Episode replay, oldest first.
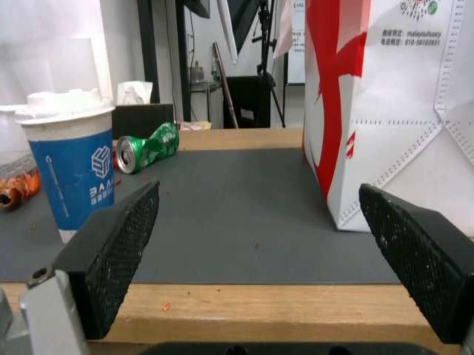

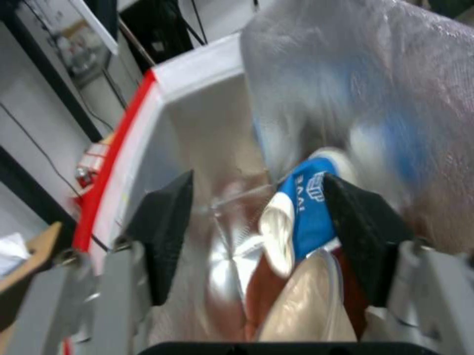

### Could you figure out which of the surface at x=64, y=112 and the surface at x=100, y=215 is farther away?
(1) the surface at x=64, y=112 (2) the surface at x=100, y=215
1

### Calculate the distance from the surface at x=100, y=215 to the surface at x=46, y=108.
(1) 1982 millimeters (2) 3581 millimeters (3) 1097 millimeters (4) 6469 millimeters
3

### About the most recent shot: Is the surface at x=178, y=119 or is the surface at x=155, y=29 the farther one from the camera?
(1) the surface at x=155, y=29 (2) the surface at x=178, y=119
1

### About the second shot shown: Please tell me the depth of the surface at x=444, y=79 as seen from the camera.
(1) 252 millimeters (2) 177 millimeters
2

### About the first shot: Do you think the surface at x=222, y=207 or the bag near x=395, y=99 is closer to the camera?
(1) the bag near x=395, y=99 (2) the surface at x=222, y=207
1

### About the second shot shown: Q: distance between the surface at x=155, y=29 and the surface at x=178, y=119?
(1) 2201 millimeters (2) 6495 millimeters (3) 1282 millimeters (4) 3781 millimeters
1

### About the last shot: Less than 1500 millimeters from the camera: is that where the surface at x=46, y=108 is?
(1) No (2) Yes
2

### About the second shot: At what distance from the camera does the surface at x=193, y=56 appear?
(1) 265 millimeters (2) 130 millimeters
1

